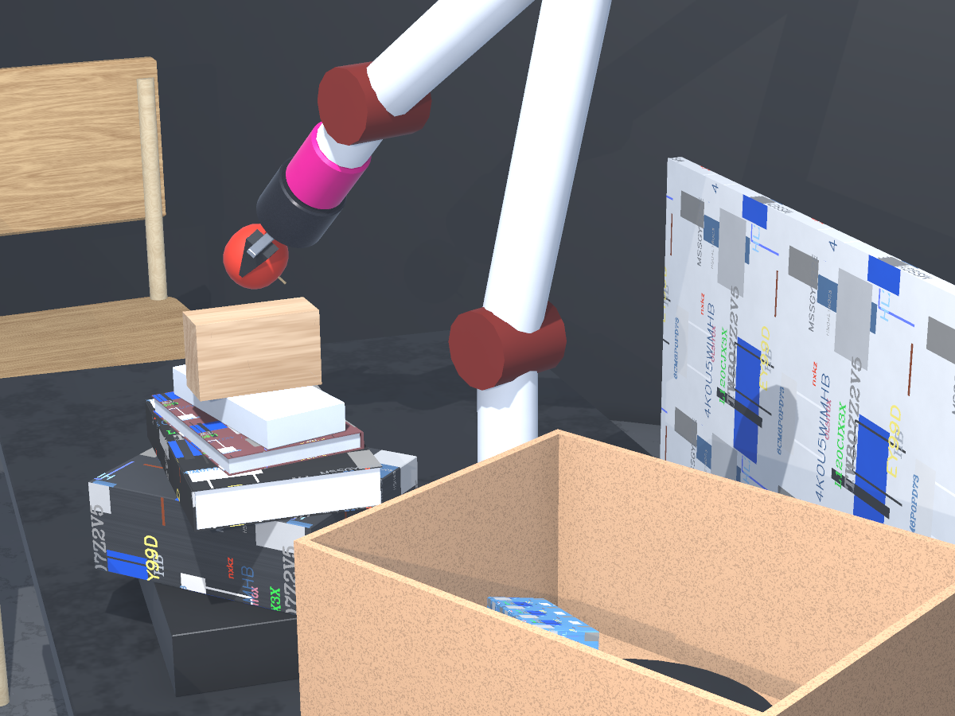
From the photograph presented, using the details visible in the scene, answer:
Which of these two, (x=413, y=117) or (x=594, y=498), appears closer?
(x=594, y=498)

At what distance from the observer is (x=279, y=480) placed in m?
1.451

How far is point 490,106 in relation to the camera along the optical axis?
3688 mm

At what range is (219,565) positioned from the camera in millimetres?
1502

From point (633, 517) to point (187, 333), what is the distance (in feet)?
1.283

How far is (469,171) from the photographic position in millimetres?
3745

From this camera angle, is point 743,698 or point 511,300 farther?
point 511,300

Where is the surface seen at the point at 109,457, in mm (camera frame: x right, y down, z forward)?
(-388, 105, 1961)

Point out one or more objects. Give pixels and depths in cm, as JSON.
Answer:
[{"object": "block", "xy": [252, 348], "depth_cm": 150.9}]

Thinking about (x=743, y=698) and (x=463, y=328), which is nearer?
(x=743, y=698)

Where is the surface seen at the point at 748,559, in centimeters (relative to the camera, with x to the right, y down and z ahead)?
(20.9, 15.6, 143.6)

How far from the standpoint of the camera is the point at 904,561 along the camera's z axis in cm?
134.2

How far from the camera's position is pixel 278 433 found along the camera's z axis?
1471mm

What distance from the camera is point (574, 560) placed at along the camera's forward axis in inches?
61.42

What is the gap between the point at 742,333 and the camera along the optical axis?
2.268m

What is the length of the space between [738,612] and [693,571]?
4.9cm

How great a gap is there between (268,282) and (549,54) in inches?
20.30

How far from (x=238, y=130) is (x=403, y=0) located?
47.0 cm
